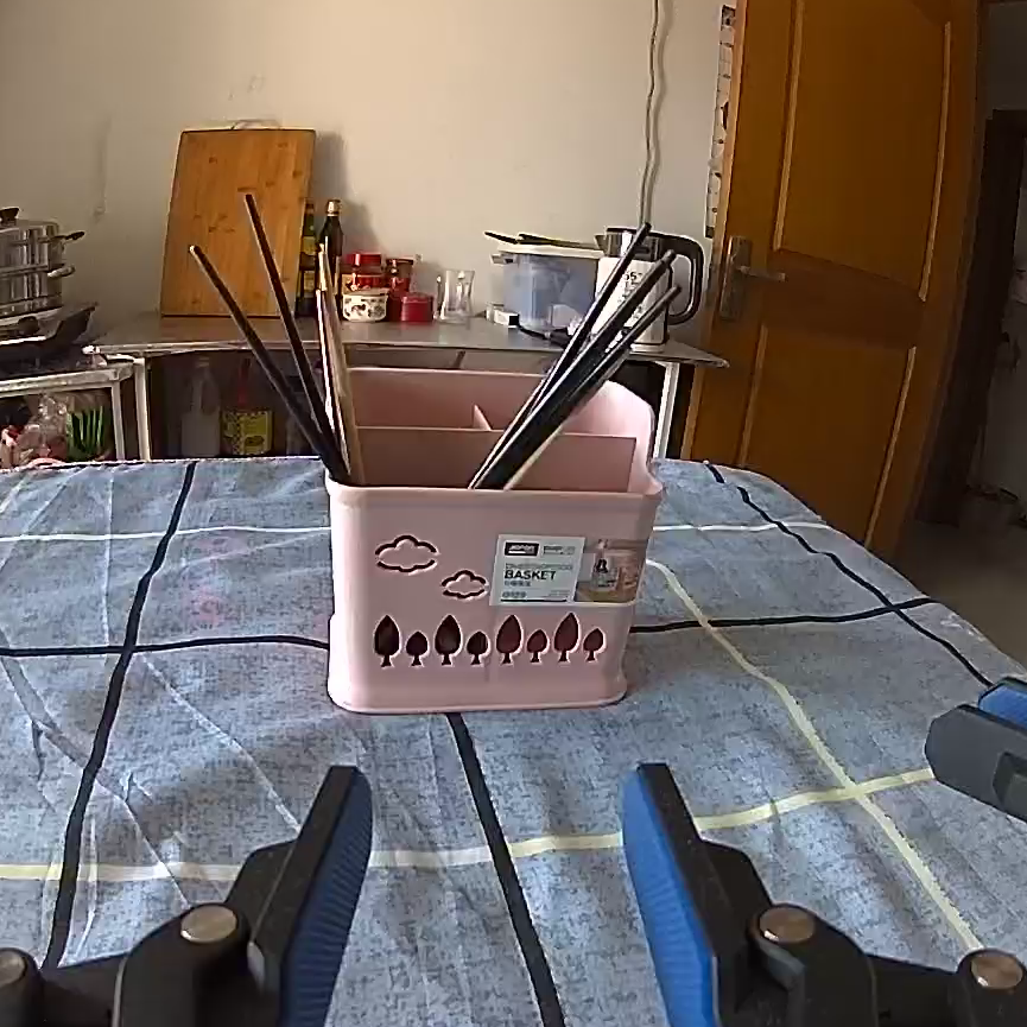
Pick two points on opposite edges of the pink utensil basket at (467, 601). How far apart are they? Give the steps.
True size ≈ 17.2 cm
Opposite edges: (489, 708), (497, 373)
Apparent size = √((497 − 489)² + (708 − 373)²) = 335 px
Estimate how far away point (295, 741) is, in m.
0.300
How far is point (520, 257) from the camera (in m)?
1.436
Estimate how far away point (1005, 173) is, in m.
2.229
